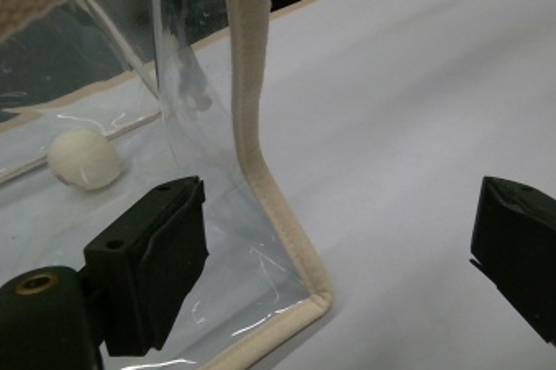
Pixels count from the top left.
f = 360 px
The ball has a width of 4.4 cm.
